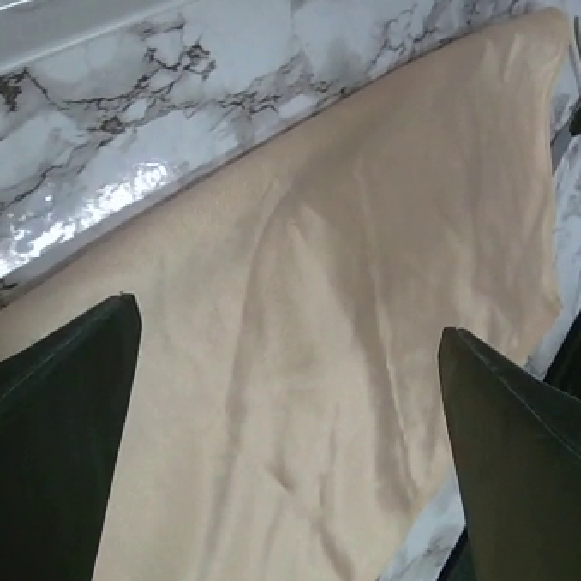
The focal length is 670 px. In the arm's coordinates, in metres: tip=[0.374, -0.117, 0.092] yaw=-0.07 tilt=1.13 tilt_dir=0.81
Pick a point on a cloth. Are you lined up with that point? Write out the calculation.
Cloth: pixel (299, 283)
Where the gripper would land if lowered straight down: (83, 307)
Gap right in the image ≈ 0.103 m
Gap up in the image ≈ -0.005 m, after correcting for the viewing angle (in raw pixels, the point is above the landing spot)
Image right, in the arm's axes = (cos(yaw), sin(yaw)) = (cos(-0.07), sin(-0.07)) = (0.998, -0.070)
Image up, in the arm's axes = (-sin(yaw), cos(yaw)) = (0.070, 0.998)
Move = gap right * image right + gap up * image up = 0.103 * (0.998, -0.070) + (-0.005) * (0.070, 0.998) = (0.102, -0.012) m
Target = tip + move = (0.374, -0.117) + (0.102, -0.012) = (0.476, -0.129) m
Length of the move = sqrt(0.102^2 + (-0.012)^2) = 0.103 m
Lined up (within 0.02 m)? 0.103 >= 0.02, so no
